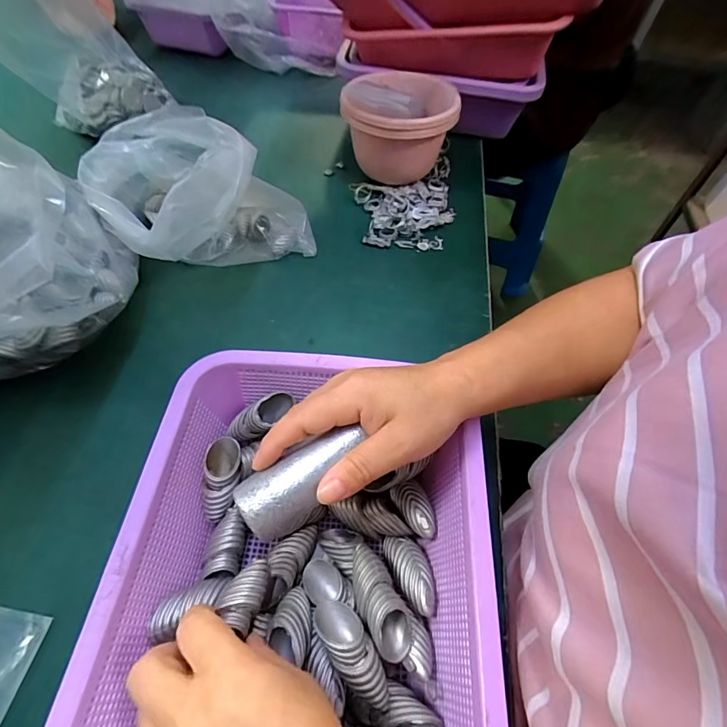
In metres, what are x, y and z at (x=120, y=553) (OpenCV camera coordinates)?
(-0.142, 0.111, 0.244)

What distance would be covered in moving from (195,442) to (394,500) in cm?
15.9

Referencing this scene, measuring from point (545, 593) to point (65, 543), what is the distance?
0.341 m

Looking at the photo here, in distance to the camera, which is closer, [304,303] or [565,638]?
[565,638]

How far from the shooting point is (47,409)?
1.244 feet

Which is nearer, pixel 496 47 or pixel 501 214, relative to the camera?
pixel 496 47

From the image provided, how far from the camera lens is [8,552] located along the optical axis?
0.314m

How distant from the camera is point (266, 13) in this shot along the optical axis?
707 mm

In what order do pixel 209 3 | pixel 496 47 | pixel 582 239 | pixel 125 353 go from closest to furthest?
pixel 125 353
pixel 496 47
pixel 209 3
pixel 582 239

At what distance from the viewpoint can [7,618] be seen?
29.1 centimetres

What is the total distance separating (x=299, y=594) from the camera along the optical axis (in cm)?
28.5

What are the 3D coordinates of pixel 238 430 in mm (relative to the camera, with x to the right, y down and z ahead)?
(-101, 54, 336)

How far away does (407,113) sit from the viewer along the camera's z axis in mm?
471

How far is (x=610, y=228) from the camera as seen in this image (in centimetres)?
158.5

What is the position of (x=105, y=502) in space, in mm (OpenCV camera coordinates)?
(-210, 114, 341)

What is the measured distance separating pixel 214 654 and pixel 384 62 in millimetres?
663

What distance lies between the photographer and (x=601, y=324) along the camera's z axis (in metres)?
0.295

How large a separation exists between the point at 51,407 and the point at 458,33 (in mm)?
594

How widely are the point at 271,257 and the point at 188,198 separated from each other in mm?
141

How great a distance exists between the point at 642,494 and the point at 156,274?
0.486m

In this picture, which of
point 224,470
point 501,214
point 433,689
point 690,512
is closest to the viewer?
point 690,512

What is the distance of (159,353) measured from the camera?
1.414ft
